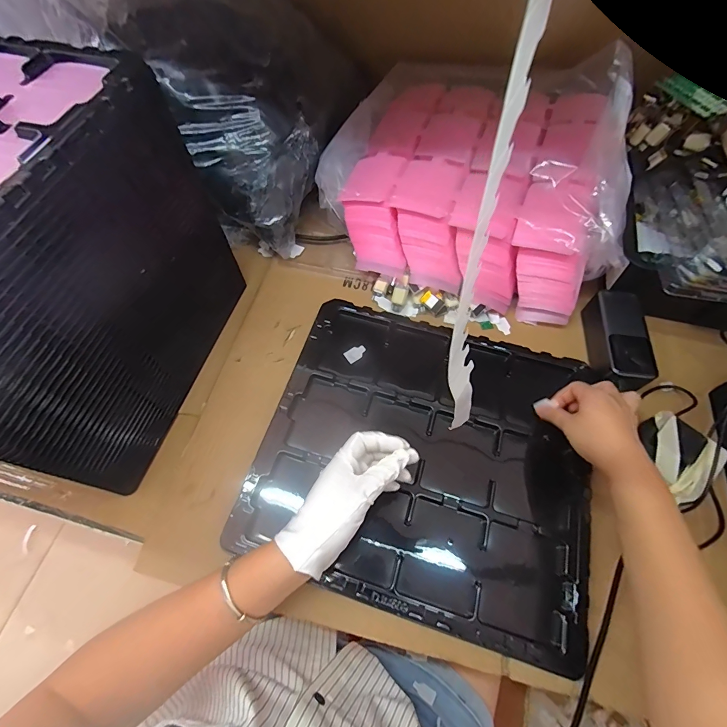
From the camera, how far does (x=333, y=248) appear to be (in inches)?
23.74

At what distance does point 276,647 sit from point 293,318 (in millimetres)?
407

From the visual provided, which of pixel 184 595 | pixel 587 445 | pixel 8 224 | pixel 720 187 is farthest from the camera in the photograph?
pixel 720 187

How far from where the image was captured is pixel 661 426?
0.413m

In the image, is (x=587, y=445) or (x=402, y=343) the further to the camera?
(x=402, y=343)

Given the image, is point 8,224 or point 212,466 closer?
point 8,224

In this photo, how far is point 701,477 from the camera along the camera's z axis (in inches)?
15.35

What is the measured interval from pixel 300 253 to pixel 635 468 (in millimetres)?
507

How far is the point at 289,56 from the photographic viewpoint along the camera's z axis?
53.1cm

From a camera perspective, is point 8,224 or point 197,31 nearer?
point 8,224

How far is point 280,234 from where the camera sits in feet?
1.795

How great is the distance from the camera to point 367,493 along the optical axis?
0.328 metres

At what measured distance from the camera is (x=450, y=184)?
503mm

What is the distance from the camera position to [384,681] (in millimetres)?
423

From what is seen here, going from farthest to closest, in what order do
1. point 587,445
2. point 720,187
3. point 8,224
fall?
point 720,187, point 587,445, point 8,224

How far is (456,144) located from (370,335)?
0.299 m

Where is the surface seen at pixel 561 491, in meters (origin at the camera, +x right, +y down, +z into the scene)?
(0.227, 0.147, 0.428)

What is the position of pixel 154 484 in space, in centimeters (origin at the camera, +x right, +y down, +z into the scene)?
(-24.8, 14.4, 44.4)

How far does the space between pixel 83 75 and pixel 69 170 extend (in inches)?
5.27

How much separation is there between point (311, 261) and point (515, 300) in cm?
31.5

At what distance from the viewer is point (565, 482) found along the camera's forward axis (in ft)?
1.407

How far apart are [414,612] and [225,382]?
0.341 metres

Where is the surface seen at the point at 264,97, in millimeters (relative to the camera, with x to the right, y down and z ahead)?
(-130, -349, 490)
